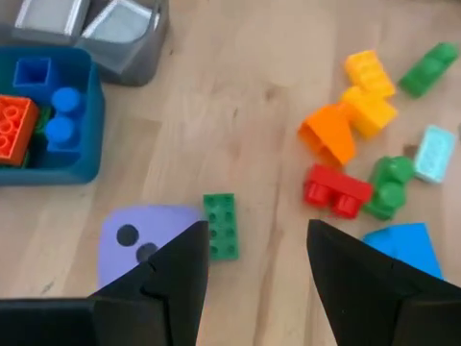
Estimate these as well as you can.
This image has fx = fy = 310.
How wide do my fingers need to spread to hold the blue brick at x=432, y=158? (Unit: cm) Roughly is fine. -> 4 cm
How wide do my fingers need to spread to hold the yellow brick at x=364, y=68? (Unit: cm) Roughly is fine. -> 4 cm
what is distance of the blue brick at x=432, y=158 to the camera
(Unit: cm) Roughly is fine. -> 34 cm
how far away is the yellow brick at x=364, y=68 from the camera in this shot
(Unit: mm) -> 364 mm
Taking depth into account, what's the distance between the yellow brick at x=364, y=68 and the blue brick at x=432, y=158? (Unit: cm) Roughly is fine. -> 13 cm
